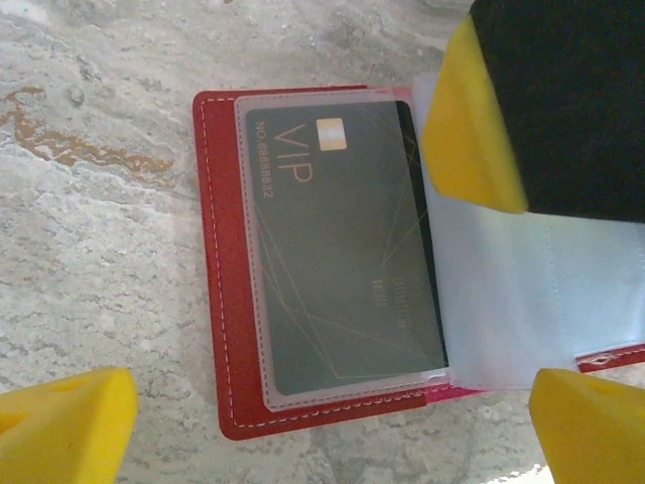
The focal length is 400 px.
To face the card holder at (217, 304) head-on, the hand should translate 0.034 m left and 0.005 m up.
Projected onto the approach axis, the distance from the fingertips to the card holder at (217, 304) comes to 0.029 m.
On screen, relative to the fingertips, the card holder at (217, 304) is higher.
